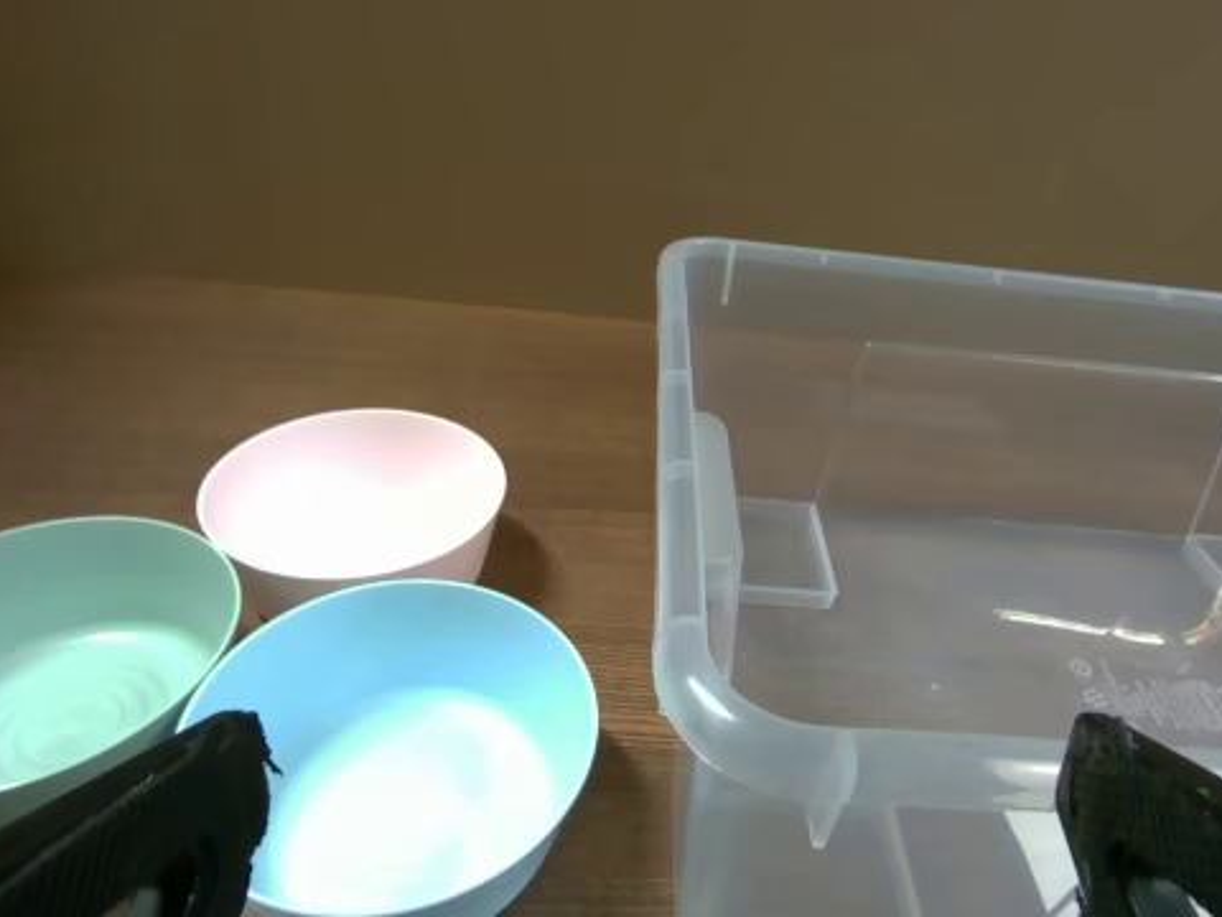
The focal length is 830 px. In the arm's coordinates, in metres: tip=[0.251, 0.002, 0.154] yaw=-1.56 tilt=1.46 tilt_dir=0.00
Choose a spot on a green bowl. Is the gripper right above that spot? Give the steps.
Green bowl: at (42, 640)
Spot straight below the gripper: below the image
Gap right in the image ≈ -0.212 m
Gap up in the image ≈ 0.153 m
Image right, in the arm's axes = (cos(yaw), sin(yaw)) = (cos(-1.56), sin(-1.56)) = (0.011, -1.000)
Image up, in the arm's axes = (-sin(yaw), cos(yaw)) = (1.000, 0.011)
Move = gap right × image right + gap up × image up = -0.212 × (0.011, -1.000) + 0.153 × (1.000, 0.011) = (0.151, 0.214) m
Goal = tip + move = (0.251, 0.002) + (0.151, 0.214) = (0.402, 0.216) m
Length of the move = √(0.151² + 0.214²) = 0.262 m
Lined up (within 0.02 m)? 0.262 ≥ 0.02, so no
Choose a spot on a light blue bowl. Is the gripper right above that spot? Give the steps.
Light blue bowl: at (416, 686)
Spot straight below the gripper: below the image
Gap right in the image ≈ -0.074 m
Gap up in the image ≈ 0.145 m
Image right, in the arm's axes = (cos(yaw), sin(yaw)) = (cos(-1.56), sin(-1.56)) = (0.011, -1.000)
Image up, in the arm's axes = (-sin(yaw), cos(yaw)) = (1.000, 0.011)
Move = gap right × image right + gap up × image up = -0.074 × (0.011, -1.000) + 0.145 × (1.000, 0.011) = (0.144, 0.076) m
Goal = tip + move = (0.251, 0.002) + (0.144, 0.076) = (0.395, 0.078) m
Length of the move = √(0.144² + 0.076²) = 0.163 m
Lined up (within 0.02 m)? 0.163 ≥ 0.02, so no
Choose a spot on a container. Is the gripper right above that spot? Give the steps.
Container: at (1050, 497)
Spot straight below the gripper: below the image
Gap right in the image ≈ 0.215 m
Gap up in the image ≈ 0.288 m
Image right, in the arm's axes = (cos(yaw), sin(yaw)) = (cos(-1.56), sin(-1.56)) = (0.011, -1.000)
Image up, in the arm's axes = (-sin(yaw), cos(yaw)) = (1.000, 0.011)
Move = gap right × image right + gap up × image up = 0.215 × (0.011, -1.000) + 0.288 × (1.000, 0.011) = (0.290, -0.212) m
Goal = tip + move = (0.251, 0.002) + (0.290, -0.212) = (0.541, -0.210) m
Length of the move = √(0.290² + (-0.212)²) = 0.359 m
Lined up (within 0.02 m)? 0.359 ≥ 0.02, so no
